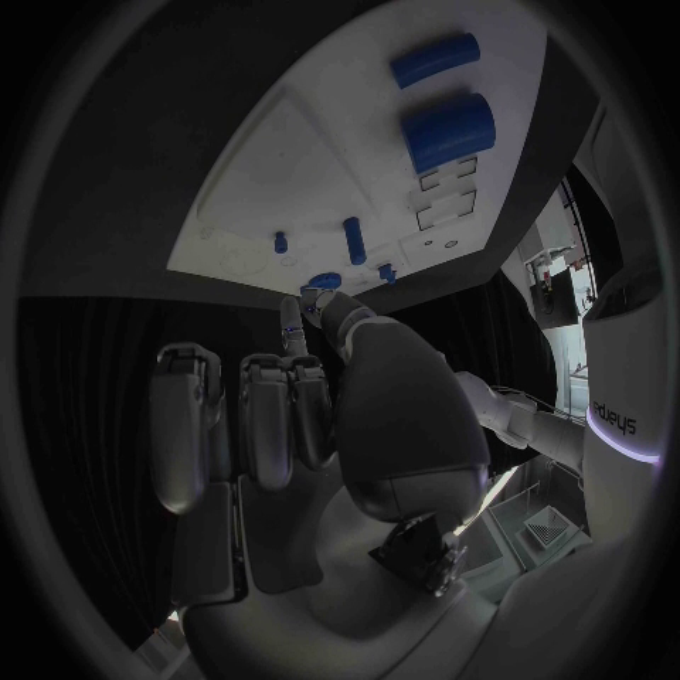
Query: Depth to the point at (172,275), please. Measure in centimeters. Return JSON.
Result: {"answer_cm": 19.5}
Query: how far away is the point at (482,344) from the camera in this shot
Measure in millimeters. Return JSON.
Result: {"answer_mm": 1196}
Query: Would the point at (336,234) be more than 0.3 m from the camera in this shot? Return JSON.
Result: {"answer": false}
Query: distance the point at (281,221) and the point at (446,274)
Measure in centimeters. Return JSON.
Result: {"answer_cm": 45.7}
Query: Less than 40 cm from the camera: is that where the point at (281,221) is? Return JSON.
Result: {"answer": true}
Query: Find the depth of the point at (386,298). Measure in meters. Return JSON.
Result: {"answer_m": 0.576}
